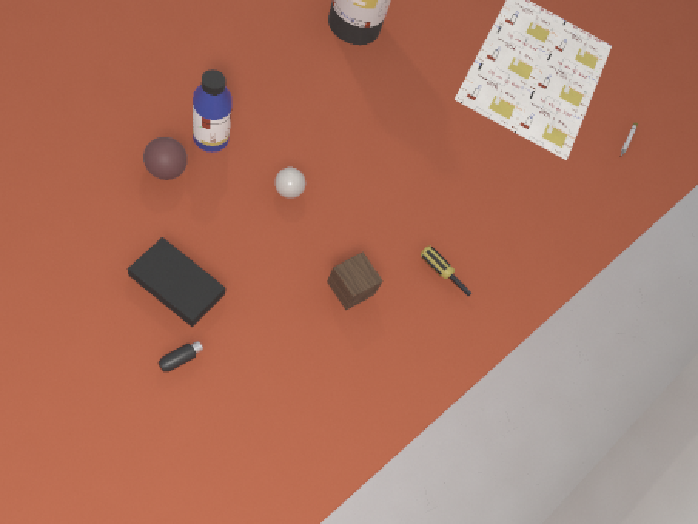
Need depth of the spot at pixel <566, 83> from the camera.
122.3 centimeters
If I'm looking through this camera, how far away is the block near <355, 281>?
91.9 centimeters
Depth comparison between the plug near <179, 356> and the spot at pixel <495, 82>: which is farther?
the spot at pixel <495, 82>
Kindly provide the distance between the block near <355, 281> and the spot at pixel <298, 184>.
16.4 centimeters
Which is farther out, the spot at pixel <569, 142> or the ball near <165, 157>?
the spot at pixel <569, 142>
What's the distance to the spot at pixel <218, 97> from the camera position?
92.7 centimeters
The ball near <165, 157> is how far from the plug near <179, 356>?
26.4 centimeters
